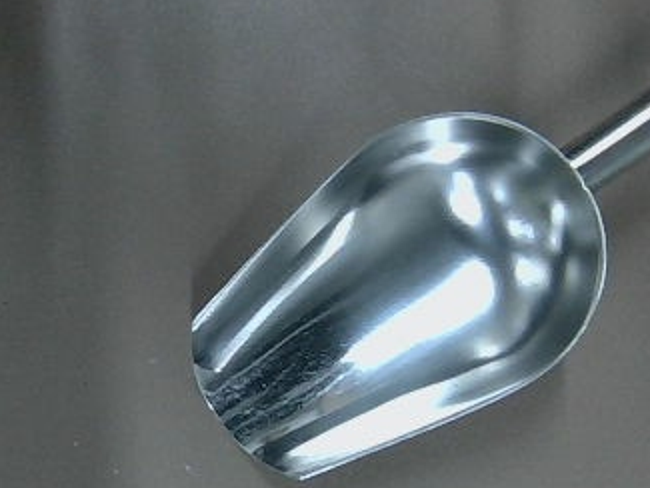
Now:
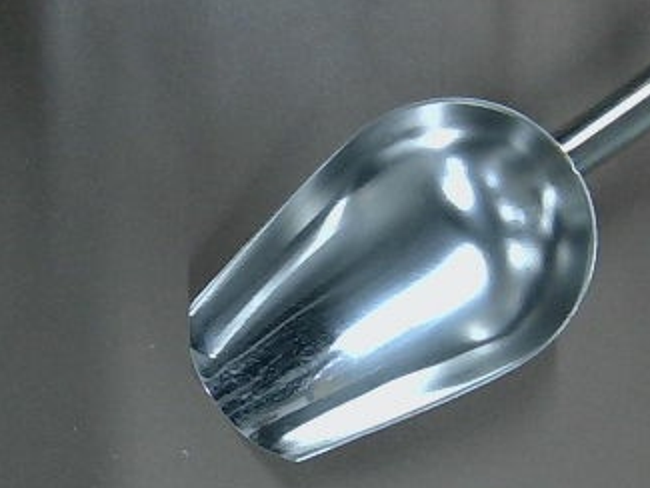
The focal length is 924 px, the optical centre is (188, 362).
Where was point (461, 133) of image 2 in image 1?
[467, 147]
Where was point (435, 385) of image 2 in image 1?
[442, 401]
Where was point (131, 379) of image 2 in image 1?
[132, 393]
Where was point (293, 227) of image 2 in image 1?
[297, 241]
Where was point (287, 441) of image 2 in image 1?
[292, 457]
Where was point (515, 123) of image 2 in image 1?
[523, 138]
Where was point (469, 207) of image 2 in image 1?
[476, 221]
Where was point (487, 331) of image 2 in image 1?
[494, 347]
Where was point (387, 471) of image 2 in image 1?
[391, 487]
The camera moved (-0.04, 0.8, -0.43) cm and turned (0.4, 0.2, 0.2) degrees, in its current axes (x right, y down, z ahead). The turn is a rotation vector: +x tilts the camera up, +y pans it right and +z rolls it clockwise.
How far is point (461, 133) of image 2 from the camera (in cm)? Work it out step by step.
In image 1: (467, 147)
Lens distortion: small
Corrected for the turn = (467, 147) rotated by (-0.4, -0.2, -0.2) degrees = (462, 153)
Disparity in y = 153 - 133 = 20 px
Pixels from centre = 153 - 362 = -209 px
Depth = (focal length * move down - pixels from centre * move ahead) / disparity = (924 * 0.8 - (-209) * (-0.43)) / 20 = (739.2 - 89.87) / 20 = 649.33 / 20 = 32.5 cm
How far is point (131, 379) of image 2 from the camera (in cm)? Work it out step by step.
In image 1: (132, 393)
Lens distortion: small
Corrected for the turn = (132, 393) rotated by (-0.4, -0.2, -0.2) degrees = (129, 400)
Disparity in y = 400 - 379 = 21 px
Pixels from centre = 400 - 362 = 38 px
Depth = (focal length * move down - pixels from centre * move ahead) / disparity = (924 * 0.8 - 38 * (-0.43)) / 21 = (739.2 - (-16.34)) / 21 = 755.54 / 21 = 36.0 cm
